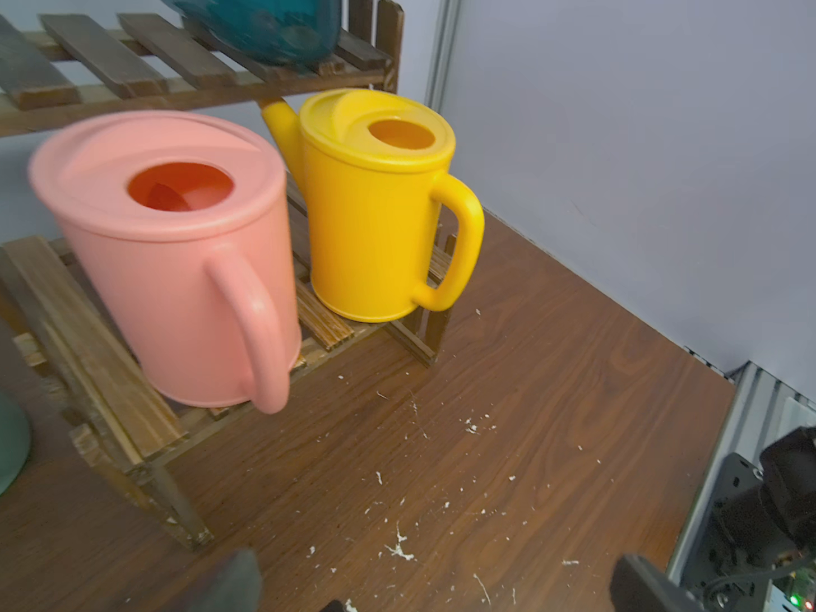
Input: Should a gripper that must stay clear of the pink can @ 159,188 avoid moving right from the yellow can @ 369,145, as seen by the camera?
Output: no
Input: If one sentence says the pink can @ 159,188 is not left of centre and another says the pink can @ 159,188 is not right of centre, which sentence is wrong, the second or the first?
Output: the first
